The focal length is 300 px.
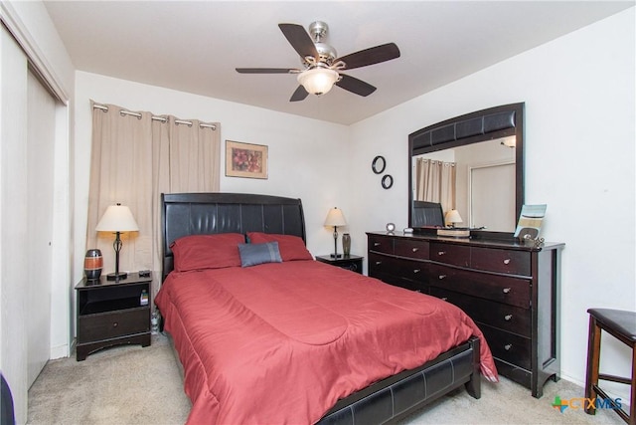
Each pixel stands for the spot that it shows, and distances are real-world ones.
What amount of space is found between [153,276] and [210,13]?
252 centimetres

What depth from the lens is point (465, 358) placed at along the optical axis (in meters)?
1.92

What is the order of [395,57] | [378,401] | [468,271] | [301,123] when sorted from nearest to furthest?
[378,401], [395,57], [468,271], [301,123]

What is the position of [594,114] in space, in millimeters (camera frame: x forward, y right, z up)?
(2199, 1999, 703)

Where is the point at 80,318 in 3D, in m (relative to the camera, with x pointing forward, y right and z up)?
(2.53, -1.97, -0.88)

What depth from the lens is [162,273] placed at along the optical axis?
323cm

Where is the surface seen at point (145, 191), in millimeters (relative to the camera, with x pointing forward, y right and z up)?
(3199, -1812, 219)

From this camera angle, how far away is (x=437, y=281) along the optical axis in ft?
8.98

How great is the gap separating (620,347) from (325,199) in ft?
11.0

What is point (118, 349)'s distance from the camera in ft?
8.94

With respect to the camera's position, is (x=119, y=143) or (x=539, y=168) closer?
(x=539, y=168)

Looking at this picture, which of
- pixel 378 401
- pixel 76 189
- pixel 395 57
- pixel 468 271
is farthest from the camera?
pixel 76 189

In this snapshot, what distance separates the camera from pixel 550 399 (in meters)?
2.06

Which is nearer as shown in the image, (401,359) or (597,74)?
(401,359)

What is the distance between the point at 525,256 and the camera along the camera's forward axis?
2.13 metres

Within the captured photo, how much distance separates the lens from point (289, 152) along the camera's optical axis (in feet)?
13.9

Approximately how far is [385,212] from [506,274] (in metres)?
1.96

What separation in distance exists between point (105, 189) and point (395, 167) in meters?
3.25

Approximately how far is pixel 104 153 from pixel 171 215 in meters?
0.86

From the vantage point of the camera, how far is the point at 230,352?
1.32m

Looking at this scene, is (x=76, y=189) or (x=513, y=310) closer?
(x=513, y=310)

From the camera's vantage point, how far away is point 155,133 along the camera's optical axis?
3.29m

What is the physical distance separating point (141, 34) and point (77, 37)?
0.53 m
